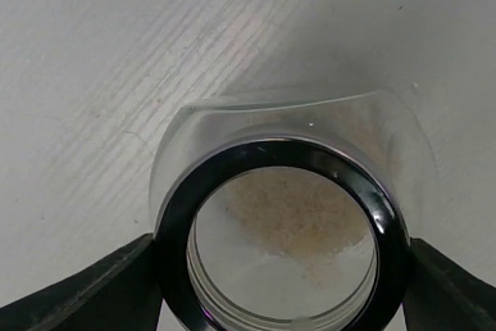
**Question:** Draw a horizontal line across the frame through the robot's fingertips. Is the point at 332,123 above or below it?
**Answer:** above

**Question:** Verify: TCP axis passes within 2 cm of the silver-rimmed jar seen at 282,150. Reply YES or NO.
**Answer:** NO

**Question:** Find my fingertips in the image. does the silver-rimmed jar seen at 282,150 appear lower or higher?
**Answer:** higher

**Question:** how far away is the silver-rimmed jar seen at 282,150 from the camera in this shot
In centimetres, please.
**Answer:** 12

